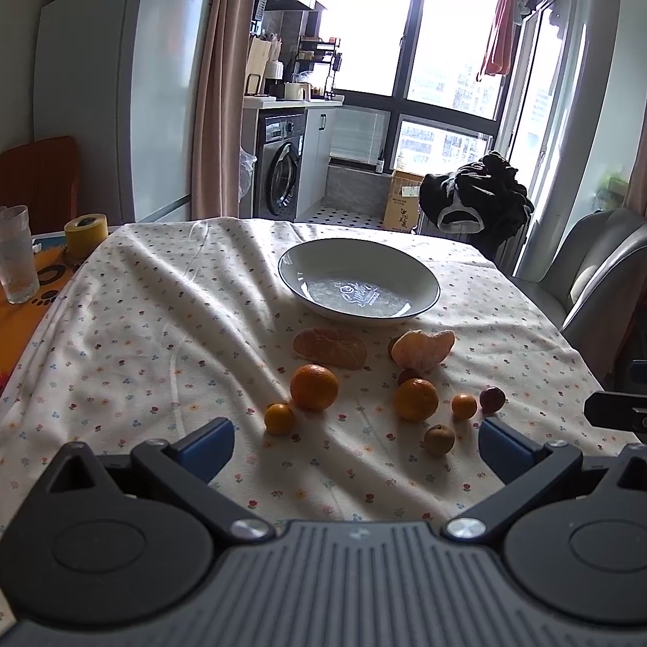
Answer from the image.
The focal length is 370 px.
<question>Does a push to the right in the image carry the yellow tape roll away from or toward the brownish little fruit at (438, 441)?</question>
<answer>toward</answer>
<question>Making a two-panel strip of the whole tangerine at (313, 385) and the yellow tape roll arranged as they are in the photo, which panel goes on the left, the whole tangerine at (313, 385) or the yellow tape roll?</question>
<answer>the yellow tape roll</answer>
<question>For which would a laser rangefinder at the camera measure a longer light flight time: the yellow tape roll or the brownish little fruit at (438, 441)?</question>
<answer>the yellow tape roll</answer>
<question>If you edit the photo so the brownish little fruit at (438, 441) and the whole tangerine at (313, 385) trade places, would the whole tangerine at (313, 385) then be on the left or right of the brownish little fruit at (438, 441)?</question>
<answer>right</answer>
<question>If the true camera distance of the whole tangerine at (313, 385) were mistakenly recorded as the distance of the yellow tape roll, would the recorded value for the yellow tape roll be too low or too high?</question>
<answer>too low</answer>
